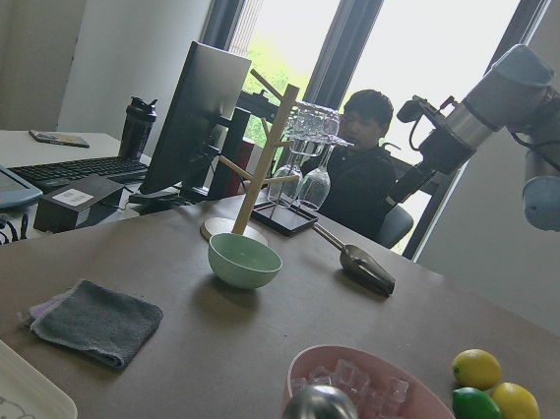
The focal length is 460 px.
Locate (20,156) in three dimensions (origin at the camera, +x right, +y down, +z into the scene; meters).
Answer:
(-0.686, -0.139, 1.224)

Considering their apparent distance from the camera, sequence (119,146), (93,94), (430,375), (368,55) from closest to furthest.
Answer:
(430,375), (119,146), (93,94), (368,55)

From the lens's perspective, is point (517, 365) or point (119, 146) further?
point (119, 146)

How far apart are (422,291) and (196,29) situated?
2.36 m

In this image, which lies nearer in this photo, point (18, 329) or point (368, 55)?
point (18, 329)

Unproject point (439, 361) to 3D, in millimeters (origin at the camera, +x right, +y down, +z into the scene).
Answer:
(285, 272, 807)

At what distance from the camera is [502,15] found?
238.2cm

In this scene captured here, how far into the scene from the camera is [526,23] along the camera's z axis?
2314mm

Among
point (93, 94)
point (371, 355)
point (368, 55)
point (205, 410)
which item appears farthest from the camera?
point (368, 55)

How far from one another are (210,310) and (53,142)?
1004 mm

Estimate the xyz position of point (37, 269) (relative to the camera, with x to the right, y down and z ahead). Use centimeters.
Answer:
(-32.8, 8.2, 62.4)

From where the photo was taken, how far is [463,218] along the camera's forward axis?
2.27 m

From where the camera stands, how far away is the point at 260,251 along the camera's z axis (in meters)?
0.85

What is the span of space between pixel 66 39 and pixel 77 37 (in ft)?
0.19

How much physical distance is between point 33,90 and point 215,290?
6.405 feet

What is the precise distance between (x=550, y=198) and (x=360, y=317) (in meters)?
0.38

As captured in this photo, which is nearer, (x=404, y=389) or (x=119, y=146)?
(x=404, y=389)

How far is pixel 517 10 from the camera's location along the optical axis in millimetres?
2316

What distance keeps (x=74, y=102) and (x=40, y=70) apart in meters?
0.20

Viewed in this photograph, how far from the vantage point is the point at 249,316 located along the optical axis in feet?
2.34

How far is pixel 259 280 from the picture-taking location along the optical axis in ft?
2.48

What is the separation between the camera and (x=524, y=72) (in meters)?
0.69

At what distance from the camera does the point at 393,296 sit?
3.318 ft
